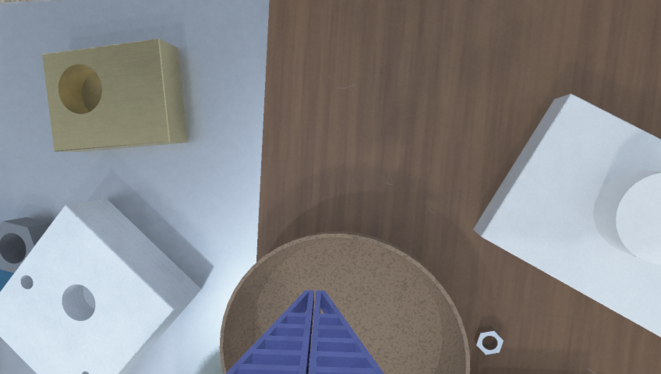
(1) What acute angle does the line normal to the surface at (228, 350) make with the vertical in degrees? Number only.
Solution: 84
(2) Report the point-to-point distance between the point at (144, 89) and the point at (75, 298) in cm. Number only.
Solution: 13.5
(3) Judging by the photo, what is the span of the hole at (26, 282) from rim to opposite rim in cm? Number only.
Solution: 0.9
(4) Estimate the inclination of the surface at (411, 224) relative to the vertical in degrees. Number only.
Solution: 90
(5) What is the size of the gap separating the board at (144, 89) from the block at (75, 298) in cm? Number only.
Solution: 3.2
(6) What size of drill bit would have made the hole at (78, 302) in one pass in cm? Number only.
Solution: 2.2
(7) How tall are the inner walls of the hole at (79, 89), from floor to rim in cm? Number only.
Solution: 1.8
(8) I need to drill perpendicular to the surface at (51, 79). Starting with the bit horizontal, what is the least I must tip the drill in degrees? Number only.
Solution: 90
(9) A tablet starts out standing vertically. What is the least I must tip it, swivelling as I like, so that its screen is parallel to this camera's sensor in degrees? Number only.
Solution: 80
